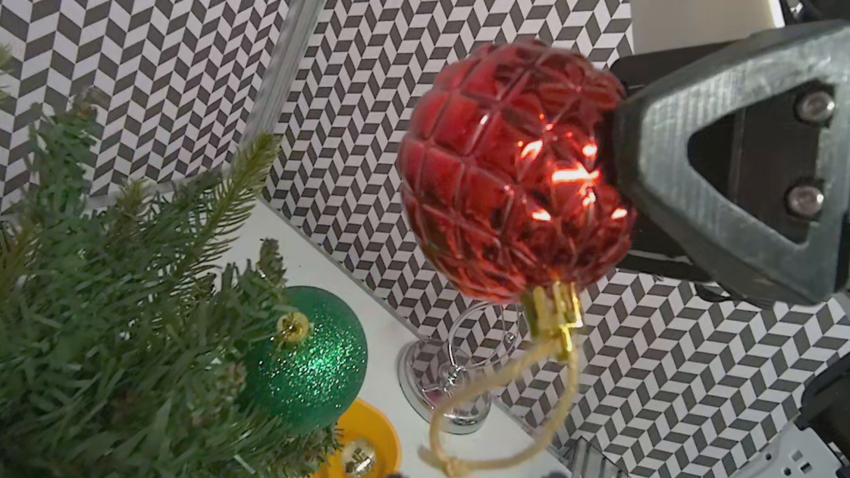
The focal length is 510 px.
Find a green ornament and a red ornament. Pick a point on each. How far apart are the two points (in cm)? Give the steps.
Green ornament: pixel (310, 365), depth ≈ 19.7 cm
Red ornament: pixel (522, 219), depth ≈ 10.2 cm
Difference in the image plane ≈ 8.9 cm
Depth difference = 19.7 - 10.2 = 9.5 cm
Straight-line distance = sqrt(difference in the image plane^2 + depth difference^2) = sqrt(8.9^2 + 9.5^2) = 13.0 cm
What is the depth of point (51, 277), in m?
0.15
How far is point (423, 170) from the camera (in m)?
0.11
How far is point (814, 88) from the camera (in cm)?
12.4
